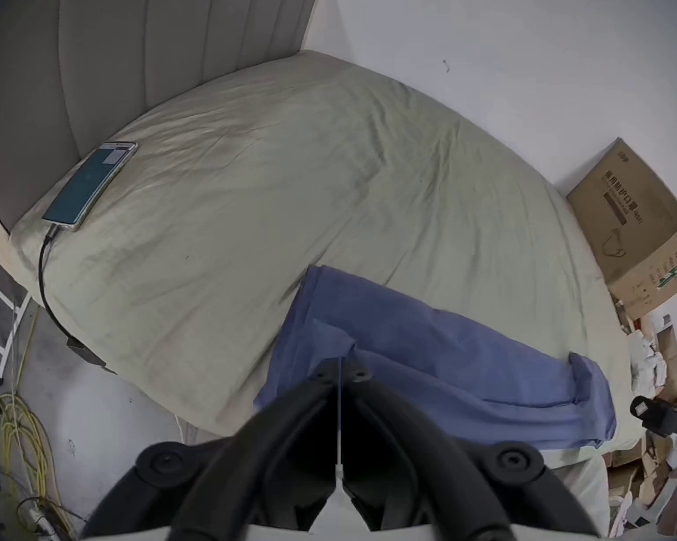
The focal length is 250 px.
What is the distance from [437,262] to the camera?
319 mm

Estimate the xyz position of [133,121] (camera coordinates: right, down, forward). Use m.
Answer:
(-0.355, -0.250, 0.285)

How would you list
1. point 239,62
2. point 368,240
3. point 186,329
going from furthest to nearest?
point 239,62 → point 368,240 → point 186,329

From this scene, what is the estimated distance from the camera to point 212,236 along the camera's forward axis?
0.235 meters

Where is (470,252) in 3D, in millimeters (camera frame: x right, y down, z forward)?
(205, -27, 357)

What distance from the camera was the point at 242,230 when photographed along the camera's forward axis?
0.251 metres

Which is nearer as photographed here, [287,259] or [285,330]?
[285,330]

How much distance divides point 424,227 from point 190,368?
331 millimetres

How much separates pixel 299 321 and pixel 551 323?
450mm

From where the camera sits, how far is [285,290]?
0.232m

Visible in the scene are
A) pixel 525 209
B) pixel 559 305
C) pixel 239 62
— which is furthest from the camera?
pixel 525 209

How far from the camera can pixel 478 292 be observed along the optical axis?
318 millimetres

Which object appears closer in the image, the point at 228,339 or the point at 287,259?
the point at 228,339

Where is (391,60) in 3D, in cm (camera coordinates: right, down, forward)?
(21.7, -85.2, 77.0)

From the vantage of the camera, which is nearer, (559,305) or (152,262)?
(152,262)

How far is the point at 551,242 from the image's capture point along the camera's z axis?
516 millimetres

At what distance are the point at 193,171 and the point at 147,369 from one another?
23.9cm

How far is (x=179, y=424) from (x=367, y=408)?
165 mm

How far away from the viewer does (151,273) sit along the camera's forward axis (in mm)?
192

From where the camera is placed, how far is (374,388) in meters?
0.082

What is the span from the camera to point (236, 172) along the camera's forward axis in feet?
0.954

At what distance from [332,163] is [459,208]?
24.0cm

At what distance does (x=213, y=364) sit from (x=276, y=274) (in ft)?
0.333
